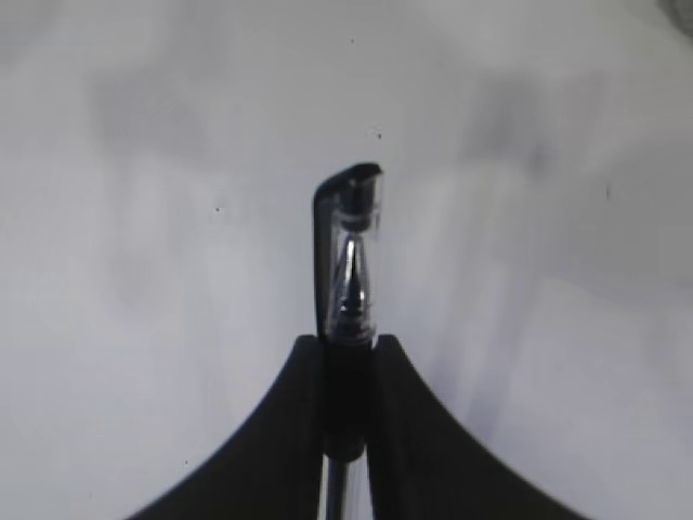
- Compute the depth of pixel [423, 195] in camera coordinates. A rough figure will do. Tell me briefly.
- About 192 millimeters from the camera.
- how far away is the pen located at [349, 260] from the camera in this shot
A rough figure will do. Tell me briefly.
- I'd estimate 103 millimeters.
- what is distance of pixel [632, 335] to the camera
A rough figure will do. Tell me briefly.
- Maybe 195 millimeters.
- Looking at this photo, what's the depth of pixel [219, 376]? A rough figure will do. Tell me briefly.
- The camera is 208 millimeters from pixel [219, 376].
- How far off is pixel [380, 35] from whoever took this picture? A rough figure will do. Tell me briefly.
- Close to 183 millimeters.
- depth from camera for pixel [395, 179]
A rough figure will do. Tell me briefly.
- Maybe 191 millimeters.
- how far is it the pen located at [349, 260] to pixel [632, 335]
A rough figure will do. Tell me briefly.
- About 141 millimeters apart.
